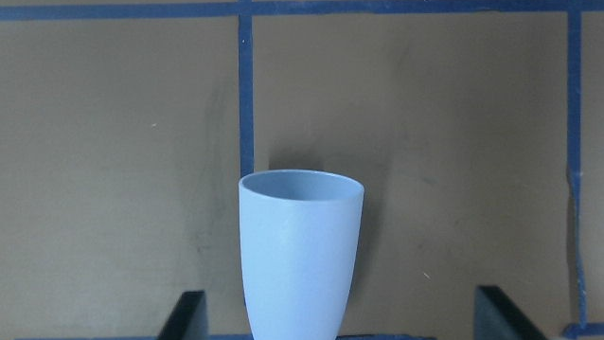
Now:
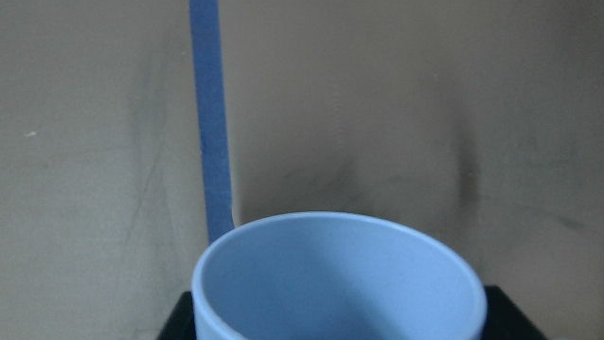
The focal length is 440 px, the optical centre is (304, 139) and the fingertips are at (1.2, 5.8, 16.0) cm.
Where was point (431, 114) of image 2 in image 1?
[355, 121]
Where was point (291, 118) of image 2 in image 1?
[286, 122]
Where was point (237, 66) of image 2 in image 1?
[260, 95]
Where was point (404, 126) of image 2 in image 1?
[342, 127]
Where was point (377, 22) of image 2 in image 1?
[330, 76]
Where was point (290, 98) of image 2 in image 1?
[286, 111]
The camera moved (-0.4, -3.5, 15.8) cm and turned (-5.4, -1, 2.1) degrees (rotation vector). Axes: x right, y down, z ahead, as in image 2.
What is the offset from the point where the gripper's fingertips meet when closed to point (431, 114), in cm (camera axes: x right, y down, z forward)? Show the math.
In image 1: (355, 121)
Lens distortion: small
With the camera's turn undone = (355, 121) rotated by (5.4, 1, -2.1) degrees = (362, 77)
Disparity in x = 362 - 431 = -69 px
Pixels from centre = 362 - 304 = 58 px
Depth = (focal length * move right - pixels from centre * move ahead) / disparity = (440 * (-0.4) - 58 * 15.8) / (-69) = (-176 - 916.4) / (-69) = -1092.4 / (-69) = 15.8 cm
Right of the camera = (x - centre x) * depth / focal length = (431 - 304) * 15.8 / 440 = 4.6 cm
Down from the camera = (y - centre y) * depth / focal length = (114 - 139) * 15.8 / 440 = -0.9 cm
From the fingertips = (right, down, depth) - fingertips = (4.6, -0.9, 15.8) - (1.2, 5.8, 16.0) = (3.4, -6.7, -0.2) cm
Would the fingertips close on that exact spot? no
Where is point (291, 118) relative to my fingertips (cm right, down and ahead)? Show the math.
In image 1: (286, 122)
Lens distortion: small
With the camera's turn undone = (286, 122) rotated by (5.4, 1, -2.1) degrees = (292, 81)
Disparity in y = 81 - 118 = -37 px
Pixels from centre = 81 - 139 = -58 px
Depth = (focal length * move down - pixels from centre * move ahead) / disparity = (440 * (-3.5) - (-58) * 15.8) / (-37) = (-1540 - (-916.4)) / (-37) = -623.6 / (-37) = 16.9 cm
Right of the camera = (x - centre x) * depth / focal length = (291 - 304) * 16.9 / 440 = -0.5 cm
Down from the camera = (y - centre y) * depth / focal length = (118 - 139) * 16.9 / 440 = -0.8 cm
From the fingertips = (right, down, depth) - fingertips = (-0.5, -0.8, 16.9) - (1.2, 5.8, 16.0) = (-1.7, -6.6, 0.9) cm
Would the fingertips close on that exact spot? no
